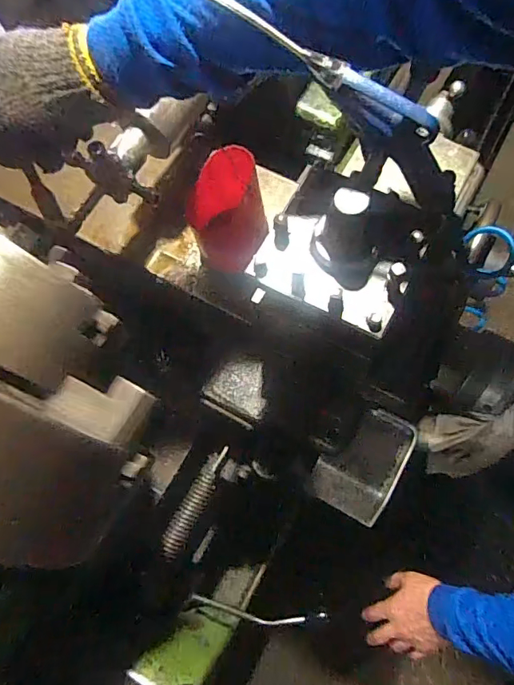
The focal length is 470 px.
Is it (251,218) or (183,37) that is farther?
(251,218)

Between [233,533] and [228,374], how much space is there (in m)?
0.526

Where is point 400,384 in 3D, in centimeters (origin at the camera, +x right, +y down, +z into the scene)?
(19.0, 5.6, 60.2)

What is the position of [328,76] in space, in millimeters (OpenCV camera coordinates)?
(50, -182, 325)

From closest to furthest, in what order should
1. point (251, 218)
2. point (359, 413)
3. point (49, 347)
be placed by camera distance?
1. point (49, 347)
2. point (251, 218)
3. point (359, 413)

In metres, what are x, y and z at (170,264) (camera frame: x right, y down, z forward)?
(-0.113, -0.103, 0.637)

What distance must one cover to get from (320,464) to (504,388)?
0.251 meters

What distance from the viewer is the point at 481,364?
22.50 inches

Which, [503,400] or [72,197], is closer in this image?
[503,400]

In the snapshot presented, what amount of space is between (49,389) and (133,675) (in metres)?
0.406

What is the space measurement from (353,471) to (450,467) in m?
0.301

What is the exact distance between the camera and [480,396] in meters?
0.568

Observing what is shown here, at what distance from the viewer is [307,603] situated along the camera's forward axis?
3.036 ft

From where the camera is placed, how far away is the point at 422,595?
0.647m

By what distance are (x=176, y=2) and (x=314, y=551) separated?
0.966 m

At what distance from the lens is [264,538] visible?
39.40 inches

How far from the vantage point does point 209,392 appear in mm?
627

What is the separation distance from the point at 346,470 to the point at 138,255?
0.410 meters

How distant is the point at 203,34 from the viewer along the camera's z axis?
1.145ft

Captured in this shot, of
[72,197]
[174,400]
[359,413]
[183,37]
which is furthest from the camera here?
[174,400]

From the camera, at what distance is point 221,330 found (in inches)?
30.11

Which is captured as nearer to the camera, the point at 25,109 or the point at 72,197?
the point at 25,109

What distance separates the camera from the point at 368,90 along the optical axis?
32.2 cm
